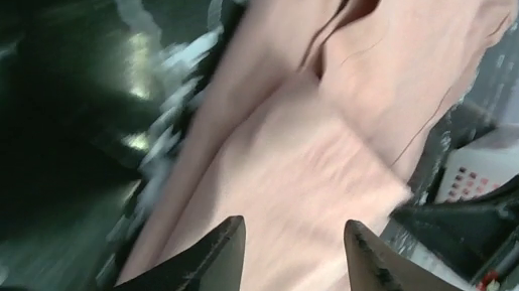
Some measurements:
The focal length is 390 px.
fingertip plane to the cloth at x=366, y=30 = 8 cm
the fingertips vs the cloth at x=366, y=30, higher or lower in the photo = lower
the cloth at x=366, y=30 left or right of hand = right
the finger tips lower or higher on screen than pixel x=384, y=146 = lower
